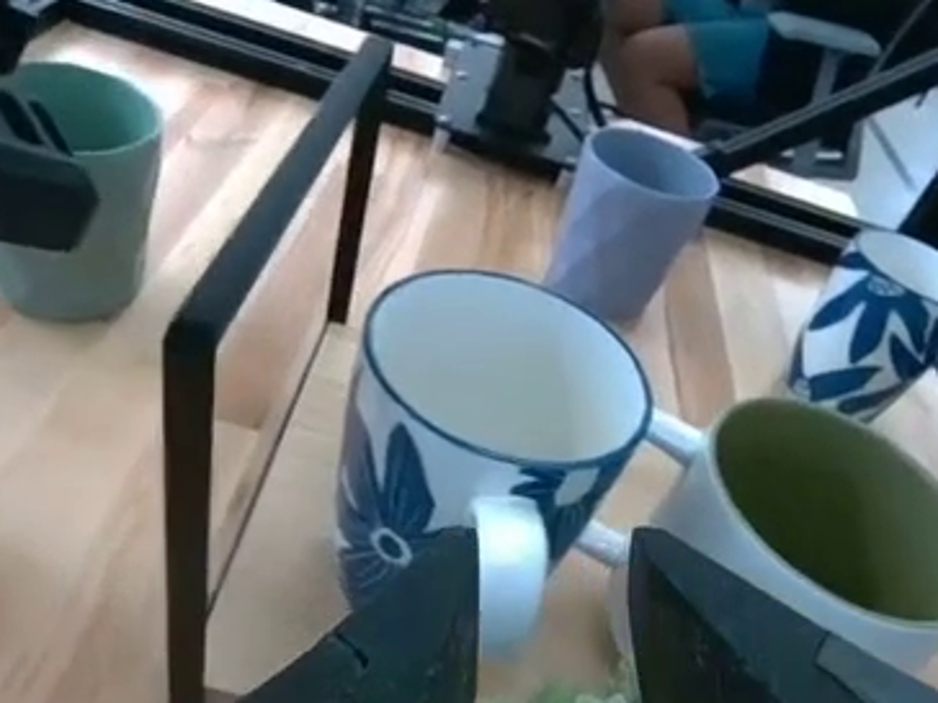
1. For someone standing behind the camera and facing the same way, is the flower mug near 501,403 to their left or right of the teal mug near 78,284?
Right.
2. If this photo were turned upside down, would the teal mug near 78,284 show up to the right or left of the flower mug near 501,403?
Right.
